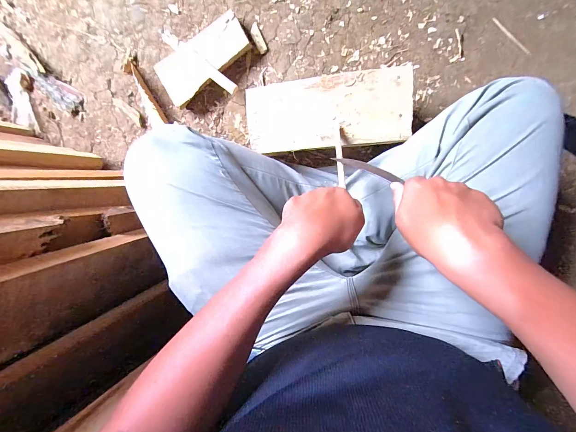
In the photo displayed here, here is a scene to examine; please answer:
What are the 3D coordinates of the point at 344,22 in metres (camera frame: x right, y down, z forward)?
(0.113, -0.387, 0.569)

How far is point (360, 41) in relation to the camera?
570mm

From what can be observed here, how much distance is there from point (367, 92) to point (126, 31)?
0.537m

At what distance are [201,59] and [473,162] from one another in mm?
517

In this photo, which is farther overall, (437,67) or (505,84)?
(437,67)

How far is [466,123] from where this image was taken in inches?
14.60

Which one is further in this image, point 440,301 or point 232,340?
point 440,301

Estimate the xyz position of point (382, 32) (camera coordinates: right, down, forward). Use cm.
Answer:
(18.8, -36.5, 56.4)

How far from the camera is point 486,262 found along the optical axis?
231 millimetres

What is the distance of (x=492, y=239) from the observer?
23.2 centimetres

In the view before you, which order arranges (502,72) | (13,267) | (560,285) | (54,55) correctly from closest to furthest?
(560,285) < (13,267) < (502,72) < (54,55)

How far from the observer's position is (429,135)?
41.8 cm

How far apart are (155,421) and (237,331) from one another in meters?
0.096

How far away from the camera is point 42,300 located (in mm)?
375

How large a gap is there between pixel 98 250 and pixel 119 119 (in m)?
0.356

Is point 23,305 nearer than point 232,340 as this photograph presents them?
No

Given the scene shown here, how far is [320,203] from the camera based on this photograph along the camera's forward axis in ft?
1.016

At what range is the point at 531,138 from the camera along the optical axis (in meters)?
0.338

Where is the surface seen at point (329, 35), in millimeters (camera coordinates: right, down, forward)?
(83, -365, 574)

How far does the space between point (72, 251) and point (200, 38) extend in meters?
0.449

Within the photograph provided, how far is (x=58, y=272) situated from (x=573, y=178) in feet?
2.934

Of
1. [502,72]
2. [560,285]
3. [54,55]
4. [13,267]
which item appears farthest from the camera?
[54,55]

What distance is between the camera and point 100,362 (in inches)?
18.90
